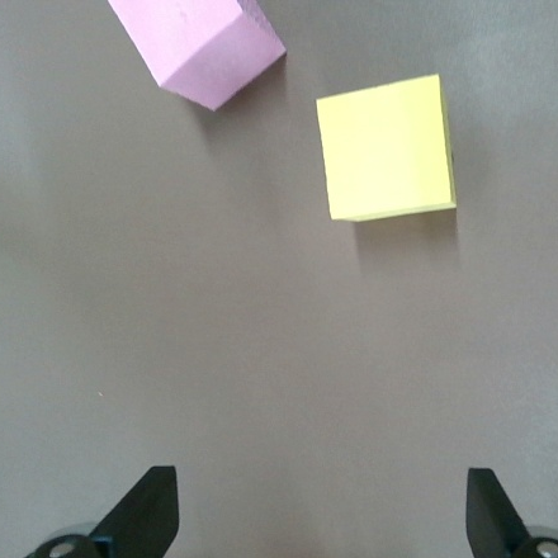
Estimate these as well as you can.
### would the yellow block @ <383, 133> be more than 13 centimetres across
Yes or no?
No

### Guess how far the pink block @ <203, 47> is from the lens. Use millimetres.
261 millimetres

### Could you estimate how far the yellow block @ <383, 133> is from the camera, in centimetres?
24.3 centimetres

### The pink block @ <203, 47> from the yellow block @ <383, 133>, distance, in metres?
0.111 metres

